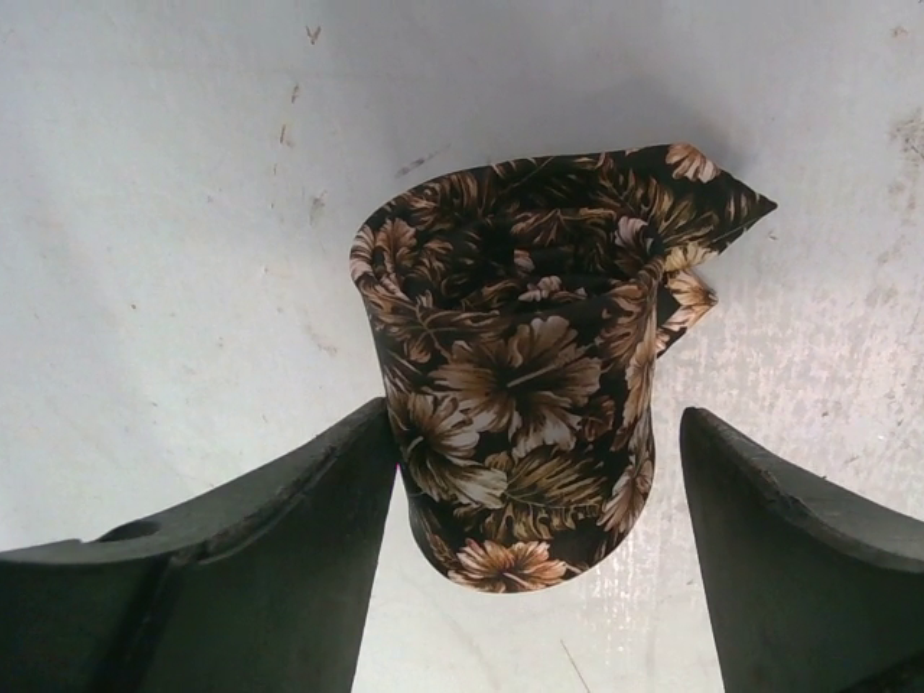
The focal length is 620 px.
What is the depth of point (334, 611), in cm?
10.5
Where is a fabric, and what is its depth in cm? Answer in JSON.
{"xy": [523, 260], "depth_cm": 14.6}
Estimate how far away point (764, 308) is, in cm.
17.0
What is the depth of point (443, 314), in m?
0.11
